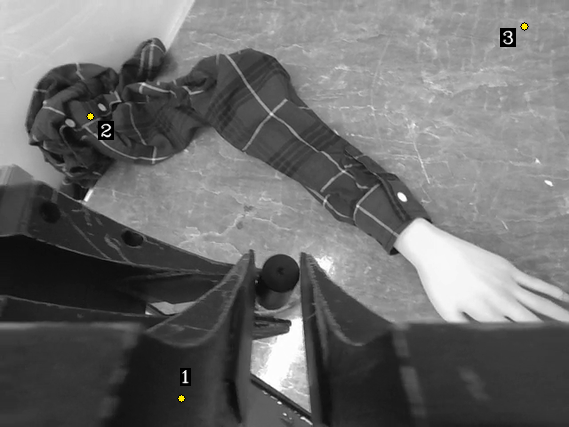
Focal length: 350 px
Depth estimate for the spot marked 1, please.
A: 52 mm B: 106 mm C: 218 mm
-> A
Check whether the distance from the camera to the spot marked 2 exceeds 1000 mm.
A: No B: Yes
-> A
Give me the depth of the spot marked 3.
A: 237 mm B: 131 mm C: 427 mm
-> C
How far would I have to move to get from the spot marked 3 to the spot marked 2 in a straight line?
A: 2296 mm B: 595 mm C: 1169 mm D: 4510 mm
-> B
